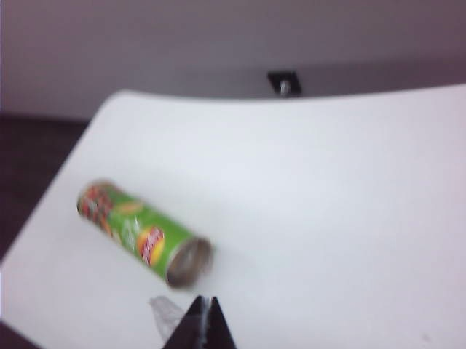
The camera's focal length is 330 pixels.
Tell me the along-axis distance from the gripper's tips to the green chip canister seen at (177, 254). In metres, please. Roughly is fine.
0.20 m

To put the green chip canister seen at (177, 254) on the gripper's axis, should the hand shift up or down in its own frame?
Down

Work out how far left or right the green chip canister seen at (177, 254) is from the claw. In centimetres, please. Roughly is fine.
Left: 6 cm

